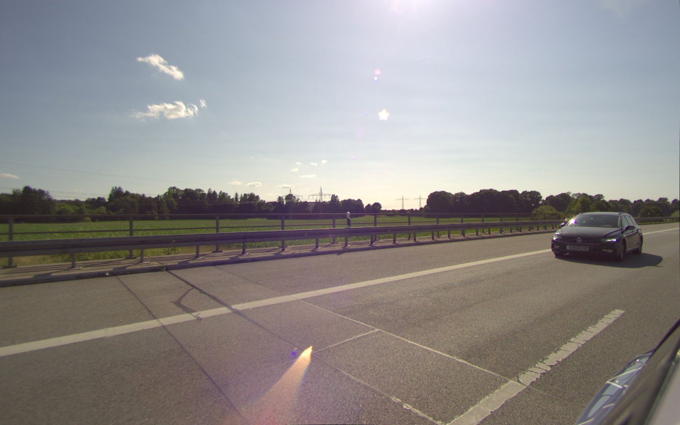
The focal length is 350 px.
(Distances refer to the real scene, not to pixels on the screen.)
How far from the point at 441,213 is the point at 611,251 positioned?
27.3 ft

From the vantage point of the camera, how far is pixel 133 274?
24.5 feet

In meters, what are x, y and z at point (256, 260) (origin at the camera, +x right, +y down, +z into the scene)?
(-2.12, 1.36, 9.50)

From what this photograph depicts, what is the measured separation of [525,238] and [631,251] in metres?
6.80

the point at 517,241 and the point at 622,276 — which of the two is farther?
the point at 517,241

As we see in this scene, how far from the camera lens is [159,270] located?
7.92 m

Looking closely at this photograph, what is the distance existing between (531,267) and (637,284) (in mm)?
2215

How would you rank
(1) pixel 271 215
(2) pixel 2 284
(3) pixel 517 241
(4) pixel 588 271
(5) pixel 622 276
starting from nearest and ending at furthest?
(2) pixel 2 284 < (5) pixel 622 276 < (4) pixel 588 271 < (1) pixel 271 215 < (3) pixel 517 241

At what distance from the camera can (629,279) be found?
738 cm

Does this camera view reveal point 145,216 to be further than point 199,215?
No

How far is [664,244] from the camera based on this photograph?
50.2 ft

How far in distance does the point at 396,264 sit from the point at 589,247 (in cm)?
617

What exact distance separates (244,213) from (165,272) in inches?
144

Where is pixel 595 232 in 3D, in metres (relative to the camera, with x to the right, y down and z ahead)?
(7.86, 0.69, 10.65)

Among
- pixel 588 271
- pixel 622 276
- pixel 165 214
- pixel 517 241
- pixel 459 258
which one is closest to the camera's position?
pixel 622 276

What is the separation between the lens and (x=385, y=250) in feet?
39.1

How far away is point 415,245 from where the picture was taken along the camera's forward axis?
13.4m

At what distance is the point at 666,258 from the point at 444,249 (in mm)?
6604

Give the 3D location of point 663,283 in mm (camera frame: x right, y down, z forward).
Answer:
(6710, 1474, 7182)

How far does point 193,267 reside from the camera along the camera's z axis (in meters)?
8.29

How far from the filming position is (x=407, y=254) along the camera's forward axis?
36.0ft

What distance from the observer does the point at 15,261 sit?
7754mm

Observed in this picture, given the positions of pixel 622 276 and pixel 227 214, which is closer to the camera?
pixel 622 276
